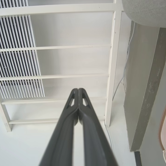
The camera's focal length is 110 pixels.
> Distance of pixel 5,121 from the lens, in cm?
The camera is 87.8 cm from pixel 5,121.
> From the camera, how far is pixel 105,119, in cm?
About 94.6 cm.
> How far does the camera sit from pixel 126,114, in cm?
It's roughly 97.6 cm from the lens.
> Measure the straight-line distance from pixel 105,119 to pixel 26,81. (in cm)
Somewhere around 69.6 cm.
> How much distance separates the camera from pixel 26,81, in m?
Looks like 0.825 m.
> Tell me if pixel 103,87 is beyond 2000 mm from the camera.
No
